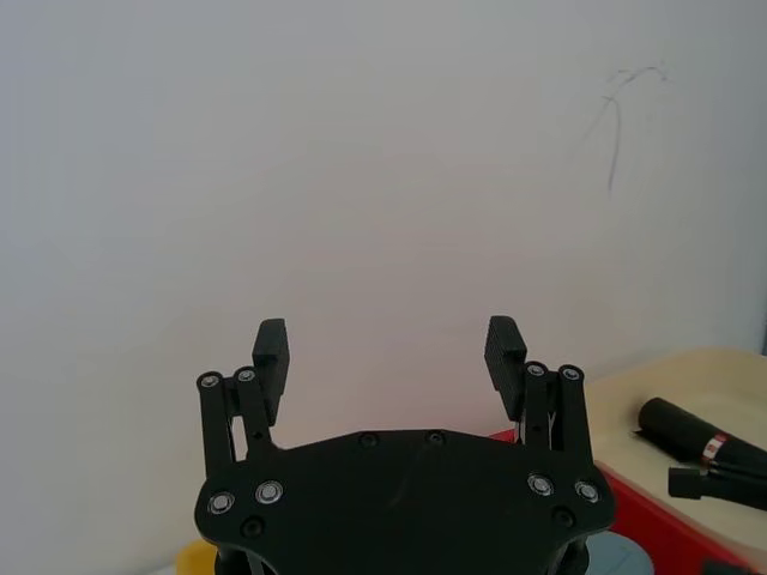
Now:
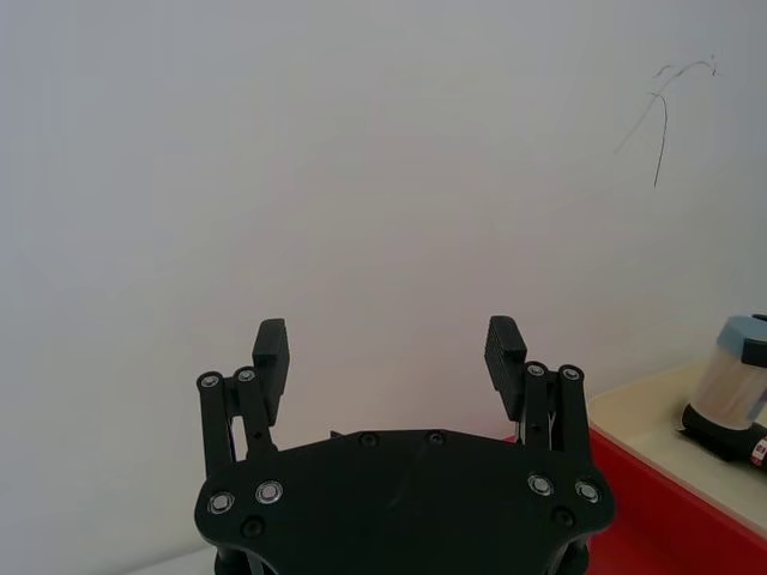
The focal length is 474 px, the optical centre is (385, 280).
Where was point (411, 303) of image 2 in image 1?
[365, 310]
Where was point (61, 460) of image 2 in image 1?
out of view
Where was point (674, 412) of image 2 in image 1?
[630, 413]
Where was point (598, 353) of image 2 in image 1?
[557, 357]
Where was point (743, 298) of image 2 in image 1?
[695, 299]
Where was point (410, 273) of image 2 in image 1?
[363, 279]
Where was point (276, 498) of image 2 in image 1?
on the gripper
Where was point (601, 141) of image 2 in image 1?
[556, 144]
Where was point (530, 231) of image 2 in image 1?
[486, 235]
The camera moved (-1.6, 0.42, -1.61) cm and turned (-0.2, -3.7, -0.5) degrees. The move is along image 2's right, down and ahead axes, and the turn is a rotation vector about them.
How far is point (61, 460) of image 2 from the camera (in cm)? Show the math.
Same point in image 1: out of view, so can't triangulate
Depth by eye ≈ 38.7 cm
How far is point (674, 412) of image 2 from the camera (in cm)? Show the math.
Same point in image 1: (630, 413)
Lens distortion: small
With the camera's turn undone = (630, 413) rotated by (0.2, 3.7, 0.5) degrees = (669, 418)
Parallax in y = 418 − 412 = 6 px, too small to triangulate
Depth by eye ≈ 62.4 cm
